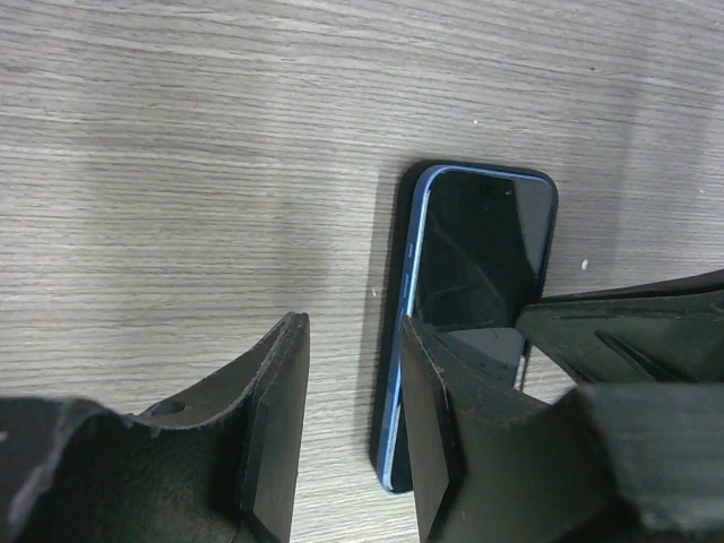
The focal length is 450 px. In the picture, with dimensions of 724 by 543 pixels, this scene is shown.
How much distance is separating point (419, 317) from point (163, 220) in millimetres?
107

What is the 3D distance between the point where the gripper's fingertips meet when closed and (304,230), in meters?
0.050

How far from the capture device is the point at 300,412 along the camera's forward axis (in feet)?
0.413

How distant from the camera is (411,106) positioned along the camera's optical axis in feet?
0.588

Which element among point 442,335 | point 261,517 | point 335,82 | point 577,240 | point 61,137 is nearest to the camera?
point 261,517

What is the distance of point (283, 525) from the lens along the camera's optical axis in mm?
101

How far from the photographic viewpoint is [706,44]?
21.6cm

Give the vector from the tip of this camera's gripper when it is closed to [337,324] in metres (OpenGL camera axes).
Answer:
(-0.008, -0.003, -0.042)

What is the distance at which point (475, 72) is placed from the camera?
7.25 inches

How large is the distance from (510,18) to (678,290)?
0.417 feet

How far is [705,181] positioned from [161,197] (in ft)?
0.884

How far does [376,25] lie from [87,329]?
0.515 ft

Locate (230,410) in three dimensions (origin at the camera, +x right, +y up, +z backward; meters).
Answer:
(-0.021, -0.022, -0.070)

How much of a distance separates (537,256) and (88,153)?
0.183m

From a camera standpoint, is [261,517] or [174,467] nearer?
[174,467]

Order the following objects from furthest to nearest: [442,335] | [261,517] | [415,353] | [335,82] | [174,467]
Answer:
1. [442,335]
2. [335,82]
3. [415,353]
4. [261,517]
5. [174,467]

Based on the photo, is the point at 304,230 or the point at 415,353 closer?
the point at 415,353

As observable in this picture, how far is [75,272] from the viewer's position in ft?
0.514

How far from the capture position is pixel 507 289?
20.0 centimetres

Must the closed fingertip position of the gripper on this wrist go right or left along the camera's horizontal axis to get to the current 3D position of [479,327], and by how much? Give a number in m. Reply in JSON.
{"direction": "right", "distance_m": 0.056}

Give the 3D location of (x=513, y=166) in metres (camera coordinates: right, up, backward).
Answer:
(0.064, 0.046, -0.190)

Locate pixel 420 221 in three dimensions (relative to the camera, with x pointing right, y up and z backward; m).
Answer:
(0.023, 0.021, -0.179)

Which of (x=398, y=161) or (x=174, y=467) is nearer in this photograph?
(x=174, y=467)

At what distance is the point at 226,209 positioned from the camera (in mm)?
167

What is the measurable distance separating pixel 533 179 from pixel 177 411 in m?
0.170

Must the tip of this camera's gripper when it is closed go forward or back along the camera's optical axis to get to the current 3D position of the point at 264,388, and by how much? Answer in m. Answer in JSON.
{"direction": "back", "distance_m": 0.063}

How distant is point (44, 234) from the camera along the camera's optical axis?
151 millimetres
